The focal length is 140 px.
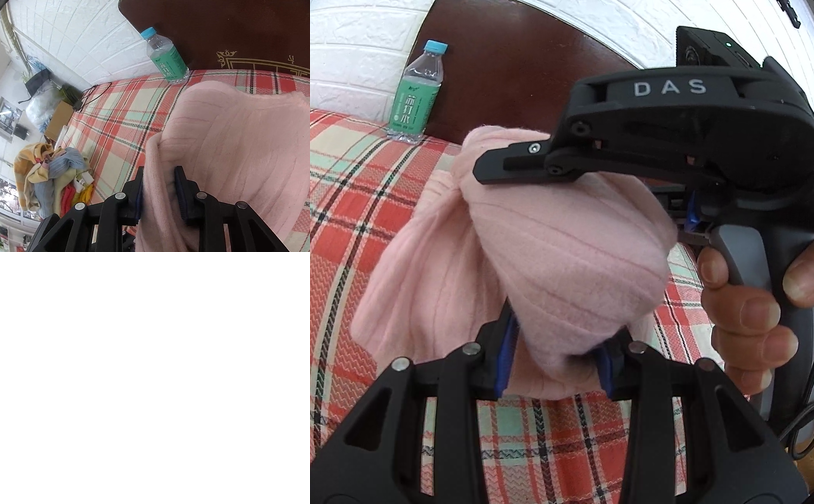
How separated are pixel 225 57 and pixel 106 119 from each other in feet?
1.376

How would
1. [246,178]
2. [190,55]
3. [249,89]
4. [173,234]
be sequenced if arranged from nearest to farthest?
[173,234] < [246,178] < [249,89] < [190,55]

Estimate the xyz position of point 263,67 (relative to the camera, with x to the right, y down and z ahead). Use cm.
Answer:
(21.9, -12.5, 19.1)

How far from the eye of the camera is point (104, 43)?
15.27 inches

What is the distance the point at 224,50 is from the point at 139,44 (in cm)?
23.6

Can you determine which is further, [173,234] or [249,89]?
[249,89]

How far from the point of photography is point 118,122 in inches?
15.88

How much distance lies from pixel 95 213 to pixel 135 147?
248mm

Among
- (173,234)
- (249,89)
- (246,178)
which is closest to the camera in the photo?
(173,234)

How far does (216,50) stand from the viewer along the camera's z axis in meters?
0.232

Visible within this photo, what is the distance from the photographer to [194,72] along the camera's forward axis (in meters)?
0.318

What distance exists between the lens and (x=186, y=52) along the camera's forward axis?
281 millimetres

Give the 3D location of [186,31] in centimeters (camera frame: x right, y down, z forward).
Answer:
(6.1, -19.8, 22.6)

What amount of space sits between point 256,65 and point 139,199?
1.002 feet

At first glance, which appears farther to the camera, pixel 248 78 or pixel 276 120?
pixel 248 78

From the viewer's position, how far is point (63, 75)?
0.828 m

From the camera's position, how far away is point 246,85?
205mm

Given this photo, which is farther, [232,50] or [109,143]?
[109,143]

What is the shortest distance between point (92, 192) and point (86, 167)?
0.247 ft

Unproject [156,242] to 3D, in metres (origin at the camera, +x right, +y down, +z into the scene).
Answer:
(0.000, 0.073, 0.062)

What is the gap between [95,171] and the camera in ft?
1.218

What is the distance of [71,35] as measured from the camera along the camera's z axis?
14.81 inches

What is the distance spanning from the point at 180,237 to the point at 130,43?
43.6 cm
